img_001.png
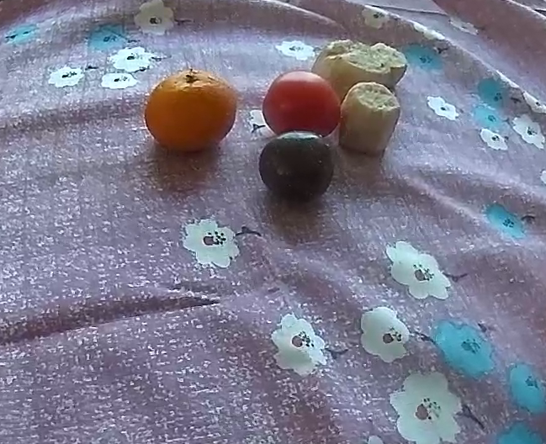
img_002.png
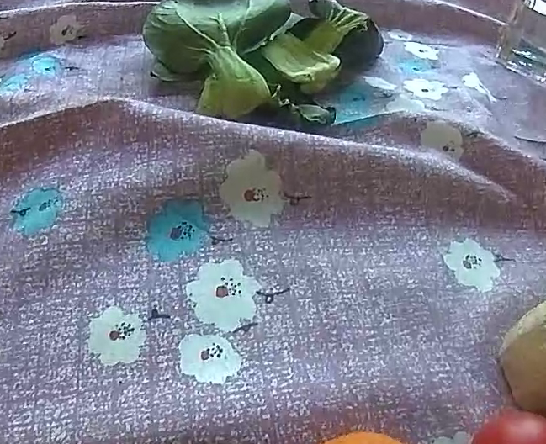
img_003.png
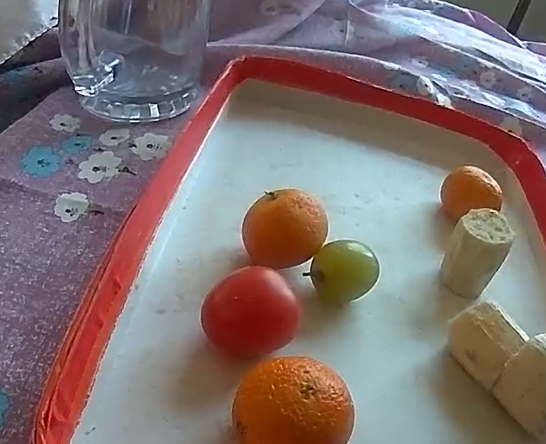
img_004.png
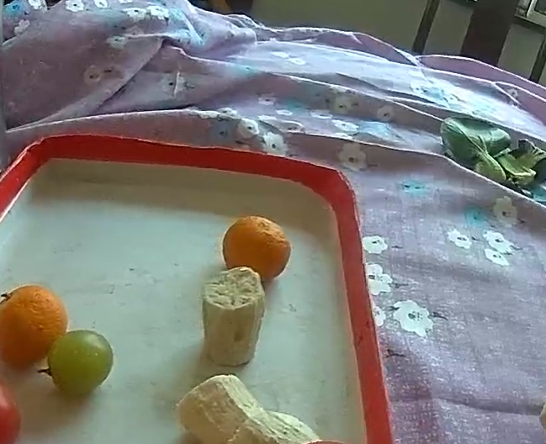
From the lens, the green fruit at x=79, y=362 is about 19 centimeters away.
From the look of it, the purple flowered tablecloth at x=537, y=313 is 30 centimeters from the camera.
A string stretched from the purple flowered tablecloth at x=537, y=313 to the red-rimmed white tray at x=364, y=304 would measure 14 centimeters.
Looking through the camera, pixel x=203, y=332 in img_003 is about 19 centimeters away.
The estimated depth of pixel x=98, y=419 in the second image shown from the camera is 13 centimeters.
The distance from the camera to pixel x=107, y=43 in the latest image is 42 centimeters.
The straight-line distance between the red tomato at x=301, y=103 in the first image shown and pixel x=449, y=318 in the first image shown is 10 centimeters.
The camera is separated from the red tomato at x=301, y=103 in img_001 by 21 centimeters.
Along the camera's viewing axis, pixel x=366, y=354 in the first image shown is 15 centimeters out.
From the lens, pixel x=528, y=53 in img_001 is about 36 centimeters away.
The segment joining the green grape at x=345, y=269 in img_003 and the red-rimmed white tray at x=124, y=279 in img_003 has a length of 9 centimeters.
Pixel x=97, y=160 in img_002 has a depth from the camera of 19 centimeters.
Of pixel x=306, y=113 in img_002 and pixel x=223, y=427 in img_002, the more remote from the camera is pixel x=306, y=113 in img_002.
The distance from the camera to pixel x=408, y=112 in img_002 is 23 centimeters.
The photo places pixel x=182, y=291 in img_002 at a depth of 16 centimeters.
